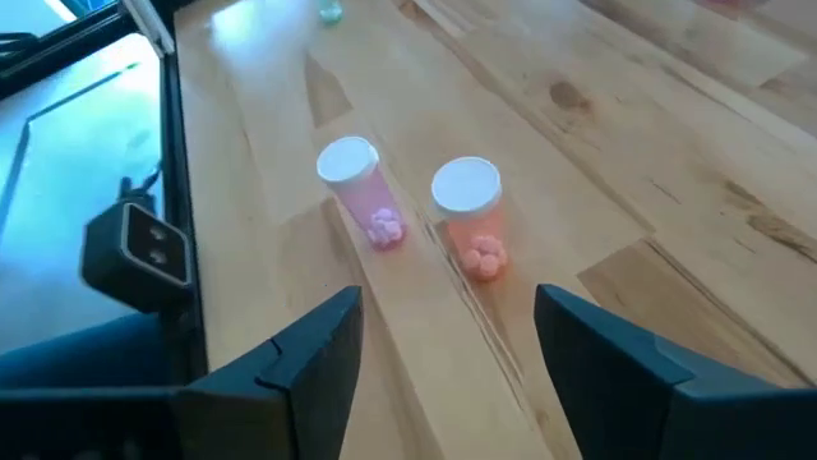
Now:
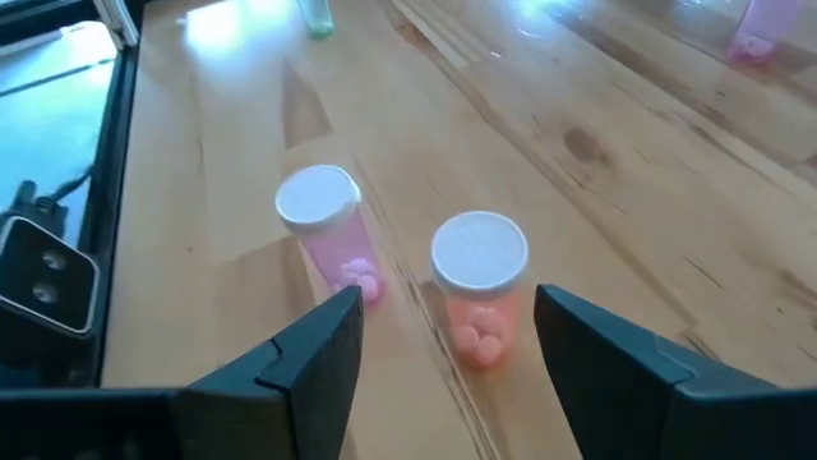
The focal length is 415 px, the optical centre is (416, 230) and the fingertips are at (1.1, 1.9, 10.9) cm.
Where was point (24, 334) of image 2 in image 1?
[150, 285]
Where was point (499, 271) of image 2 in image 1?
[482, 198]
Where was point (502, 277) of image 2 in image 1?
[483, 201]
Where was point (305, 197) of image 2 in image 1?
[336, 162]
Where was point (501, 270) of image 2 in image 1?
[483, 197]
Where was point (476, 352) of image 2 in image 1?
[480, 267]
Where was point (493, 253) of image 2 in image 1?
[475, 185]
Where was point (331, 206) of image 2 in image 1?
[356, 167]
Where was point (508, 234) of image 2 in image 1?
[487, 171]
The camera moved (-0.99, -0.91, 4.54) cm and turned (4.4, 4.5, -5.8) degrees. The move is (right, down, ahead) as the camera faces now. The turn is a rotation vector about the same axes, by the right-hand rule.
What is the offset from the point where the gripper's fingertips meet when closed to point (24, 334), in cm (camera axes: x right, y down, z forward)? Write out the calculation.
Same point in image 1: (150, 285)
Lens distortion: small
With the camera's turn undone = (150, 285) rotated by (-4.4, -4.5, 5.8) degrees = (92, 291)
Parallax in x = 92 - 24 = 68 px
Pixels from centre = 92 - 416 = -324 px
Depth = (focal length * move right - pixels from centre * move ahead) / parallax = (415 * (-0.99) - (-324) * 4.54) / 68 = (-410.85 - (-1470.96)) / 68 = 1060.11 / 68 = 15.6 cm
Right of the camera: about -14.9 cm
Down from the camera: about 3.9 cm
Offset = (right, down, depth) - fingertips = (-14.9, 3.9, 15.6) - (1.1, 1.9, 10.9) = (-16.0, 2.0, 4.7) cm
Between the fingers? no
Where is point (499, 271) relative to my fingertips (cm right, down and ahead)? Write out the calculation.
Same point in image 1: (482, 198)
Lens distortion: small
With the camera's turn undone = (482, 198) rotated by (-4.4, -4.5, 5.8) degrees = (450, 235)
Parallax in x = 450 - 499 = -49 px
Pixels from centre = 450 - 416 = 34 px
Depth = (focal length * move right - pixels from centre * move ahead) / parallax = (415 * (-0.99) - 34 * 4.54) / (-49) = (-410.85 - 154.36) / (-49) = -565.21 / (-49) = 11.5 cm
Right of the camera = (x - centre x) * depth / focal length = (499 - 416) * 11.5 / 415 = 2.3 cm
Down from the camera = (y - centre y) * depth / focal length = (271 - 230) * 11.5 / 415 = 1.1 cm
Offset = (right, down, depth) - fingertips = (2.3, 1.1, 11.5) - (1.1, 1.9, 10.9) = (1.2, -0.8, 0.6) cm
Between the fingers? maybe
